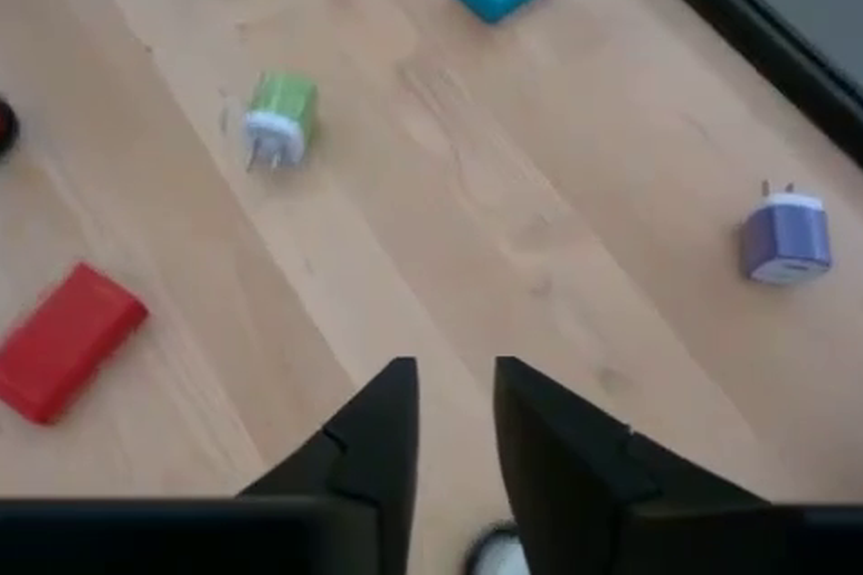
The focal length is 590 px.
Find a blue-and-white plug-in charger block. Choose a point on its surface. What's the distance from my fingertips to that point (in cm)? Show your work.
Where the fingertips would meet: pixel (453, 380), depth ≈ 10.9 cm
Blue-and-white plug-in charger block: pixel (786, 257), depth ≈ 26.4 cm
Ahead = object depth - fingertip depth = 26.4 - 10.9 = 15.5 cm
Right of the fingertips ≈ 16.7 cm
Down from the fingertips ≈ -2.9 cm
Straight-line distance = sqrt(ahead^2 + right^2 + down^2) = sqrt(15.5^2 + 16.7^2 + (-2.9)^2) = 23.0 cm
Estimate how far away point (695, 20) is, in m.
0.362
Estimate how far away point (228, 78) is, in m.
0.316
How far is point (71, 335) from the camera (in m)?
0.237
